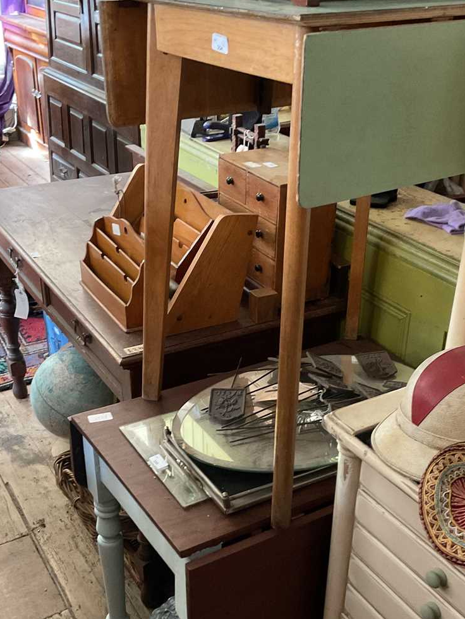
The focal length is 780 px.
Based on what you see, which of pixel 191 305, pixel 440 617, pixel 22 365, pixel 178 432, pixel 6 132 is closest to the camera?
pixel 440 617

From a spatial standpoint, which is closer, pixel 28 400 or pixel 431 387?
pixel 431 387

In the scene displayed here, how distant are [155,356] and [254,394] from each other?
249 millimetres

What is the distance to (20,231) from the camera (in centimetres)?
261

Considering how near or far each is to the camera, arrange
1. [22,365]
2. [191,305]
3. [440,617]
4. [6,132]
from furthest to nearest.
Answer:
[6,132], [22,365], [191,305], [440,617]

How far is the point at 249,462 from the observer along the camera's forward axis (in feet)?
5.11

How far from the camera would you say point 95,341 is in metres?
2.13

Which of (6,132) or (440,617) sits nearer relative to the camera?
(440,617)

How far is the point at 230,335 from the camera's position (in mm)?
2019

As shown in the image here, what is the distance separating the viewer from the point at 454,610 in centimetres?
117

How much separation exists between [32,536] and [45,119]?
197 inches

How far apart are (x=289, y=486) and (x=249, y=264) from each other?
0.78 metres

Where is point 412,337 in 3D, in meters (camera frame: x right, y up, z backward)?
(0.46, -0.07, -1.99)

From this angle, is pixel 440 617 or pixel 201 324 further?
pixel 201 324

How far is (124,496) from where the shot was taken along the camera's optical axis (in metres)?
1.67

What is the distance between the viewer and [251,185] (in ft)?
6.44

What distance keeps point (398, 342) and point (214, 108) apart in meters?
0.78

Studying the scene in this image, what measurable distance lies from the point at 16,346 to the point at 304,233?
2303 mm

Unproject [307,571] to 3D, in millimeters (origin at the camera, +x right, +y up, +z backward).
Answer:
(154, -536, -1557)

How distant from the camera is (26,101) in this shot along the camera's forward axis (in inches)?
291

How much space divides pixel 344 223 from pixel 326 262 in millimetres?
114

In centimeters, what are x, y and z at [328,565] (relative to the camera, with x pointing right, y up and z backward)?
(19, -52, -154)

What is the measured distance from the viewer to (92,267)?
220 centimetres
